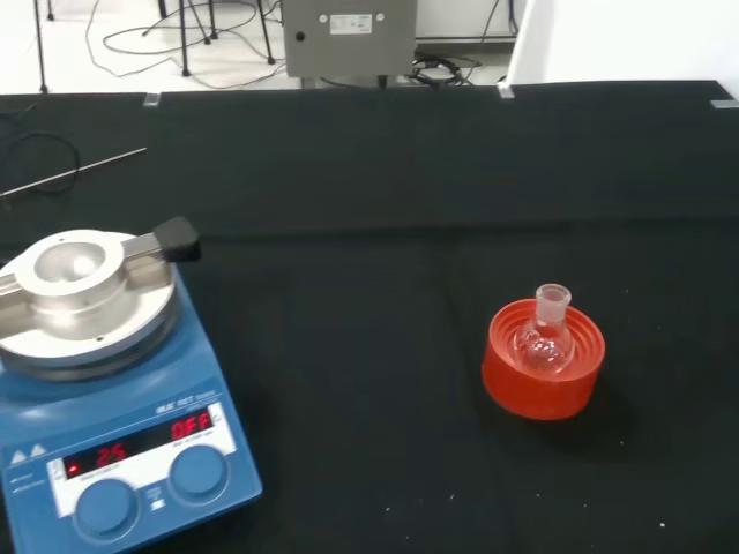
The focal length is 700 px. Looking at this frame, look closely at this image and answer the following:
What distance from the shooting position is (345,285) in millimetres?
701

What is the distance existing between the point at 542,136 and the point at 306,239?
1.220 ft

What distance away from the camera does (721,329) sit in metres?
0.67

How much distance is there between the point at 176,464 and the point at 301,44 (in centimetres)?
190.0

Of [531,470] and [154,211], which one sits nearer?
[531,470]

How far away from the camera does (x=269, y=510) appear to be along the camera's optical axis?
0.52 m

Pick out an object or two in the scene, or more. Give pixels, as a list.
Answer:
- small clear round-bottom flask (547, 337)

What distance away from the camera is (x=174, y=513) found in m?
0.48

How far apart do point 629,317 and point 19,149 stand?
72.8 cm

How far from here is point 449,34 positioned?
2676 mm

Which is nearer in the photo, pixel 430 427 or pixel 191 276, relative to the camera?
pixel 430 427

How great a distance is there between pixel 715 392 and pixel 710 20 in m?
0.75

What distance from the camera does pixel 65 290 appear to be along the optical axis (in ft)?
1.67

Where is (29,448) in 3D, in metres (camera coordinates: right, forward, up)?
(-0.238, 0.495, -0.119)

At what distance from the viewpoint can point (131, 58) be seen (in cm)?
264.2

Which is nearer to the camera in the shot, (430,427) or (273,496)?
(273,496)

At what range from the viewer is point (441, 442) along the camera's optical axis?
0.57 m

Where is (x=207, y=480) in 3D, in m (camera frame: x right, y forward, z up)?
(-0.114, 0.488, -0.140)
